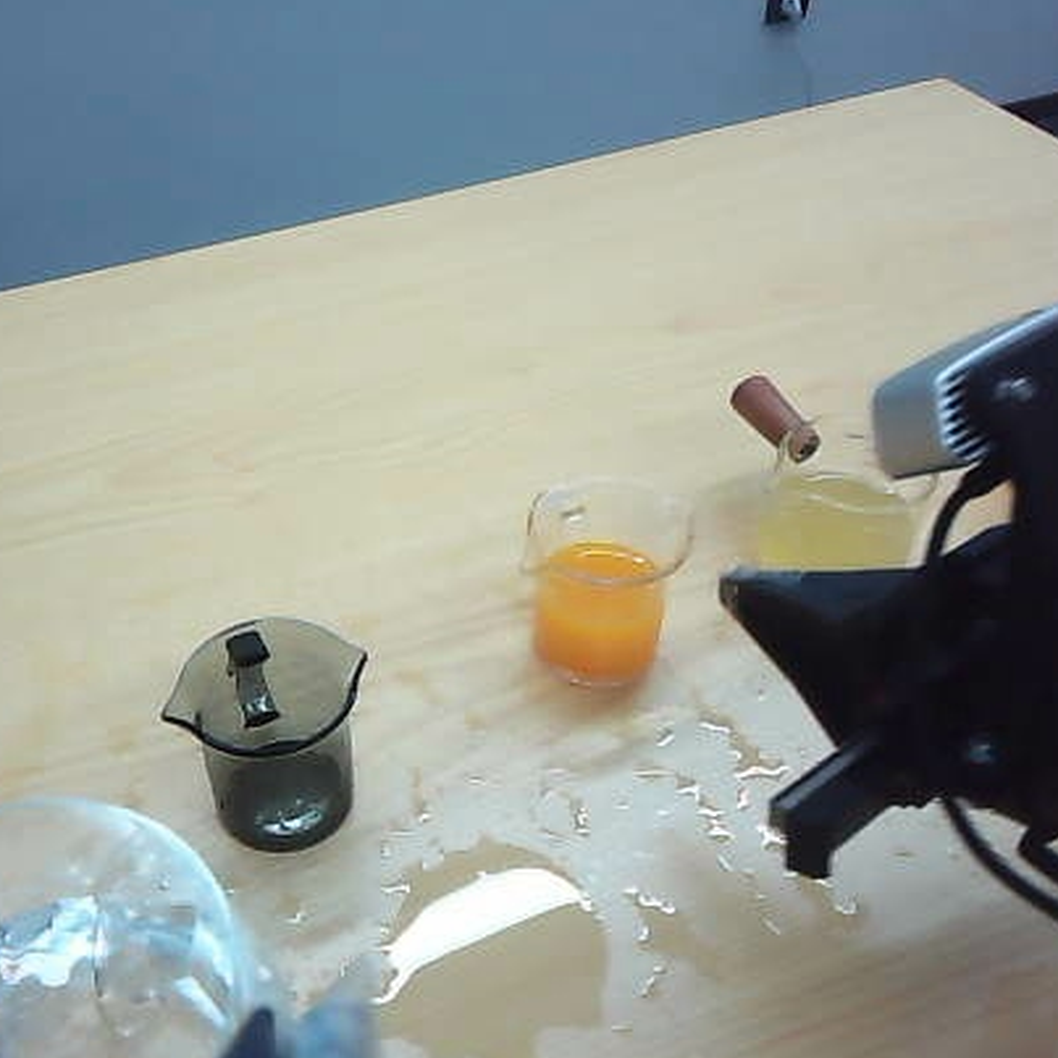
**Question:** How wide does the hand have to open to take the juice at <599, 605>? [millimeters] Just the number.
**Answer:** 48

